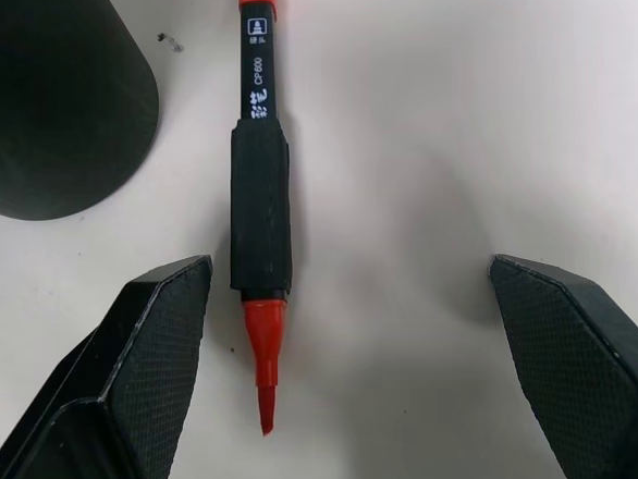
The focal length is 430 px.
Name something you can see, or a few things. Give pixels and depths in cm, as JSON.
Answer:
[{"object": "black marker", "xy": [258, 205], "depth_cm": 10.9}]

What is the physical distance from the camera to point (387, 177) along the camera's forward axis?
11.8 centimetres

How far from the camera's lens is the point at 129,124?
114 mm

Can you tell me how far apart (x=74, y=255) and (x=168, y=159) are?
0.039m

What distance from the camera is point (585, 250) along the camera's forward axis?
11.0 cm

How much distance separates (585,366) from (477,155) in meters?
0.066

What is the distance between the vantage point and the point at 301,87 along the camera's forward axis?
0.128m

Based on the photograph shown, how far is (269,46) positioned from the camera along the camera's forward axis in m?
0.123

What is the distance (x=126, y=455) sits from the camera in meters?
0.060

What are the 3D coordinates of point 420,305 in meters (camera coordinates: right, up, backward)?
(0.025, -0.016, -0.108)

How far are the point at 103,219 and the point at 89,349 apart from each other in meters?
0.071

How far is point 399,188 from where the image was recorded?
117 mm

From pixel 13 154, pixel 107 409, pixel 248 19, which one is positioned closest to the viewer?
pixel 107 409

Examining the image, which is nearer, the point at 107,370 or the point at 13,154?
the point at 107,370

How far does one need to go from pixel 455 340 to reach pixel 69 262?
108mm

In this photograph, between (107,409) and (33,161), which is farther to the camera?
(33,161)

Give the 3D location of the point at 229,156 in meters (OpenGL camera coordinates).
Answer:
(-0.026, 0.024, -0.125)

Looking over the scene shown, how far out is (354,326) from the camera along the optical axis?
108 mm
